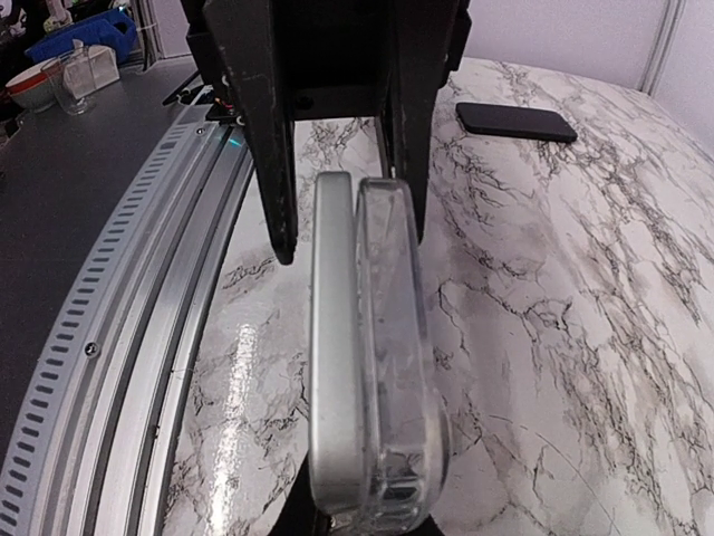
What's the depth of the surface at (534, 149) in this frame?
about 37.9 cm

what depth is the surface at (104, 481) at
about 16.3 cm

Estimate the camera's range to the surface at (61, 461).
about 16.7 cm

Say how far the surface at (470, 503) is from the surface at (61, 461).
about 23.5 cm

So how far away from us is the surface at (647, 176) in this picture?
about 36.2 cm

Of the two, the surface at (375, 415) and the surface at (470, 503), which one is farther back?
the surface at (470, 503)

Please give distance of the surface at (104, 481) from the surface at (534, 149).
about 47.8 cm

